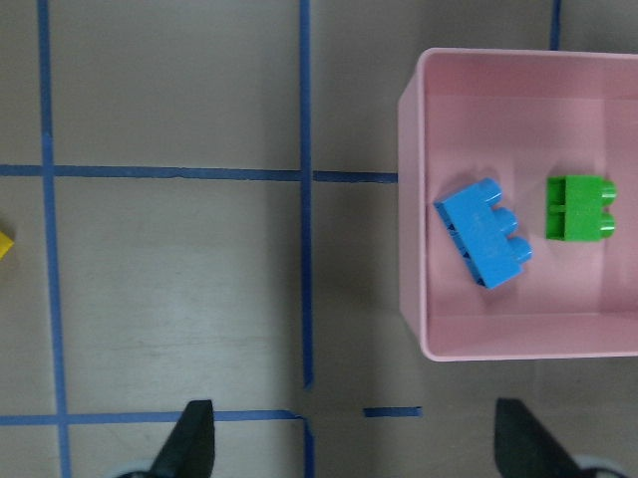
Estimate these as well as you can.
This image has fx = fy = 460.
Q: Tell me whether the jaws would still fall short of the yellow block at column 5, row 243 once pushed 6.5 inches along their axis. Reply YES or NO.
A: YES.
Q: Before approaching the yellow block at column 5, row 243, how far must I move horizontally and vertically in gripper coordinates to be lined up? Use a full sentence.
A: The alignment correction needed for the yellow block at column 5, row 243 in the gripper's frame is 12.1 inches left and 1.0 inches up.
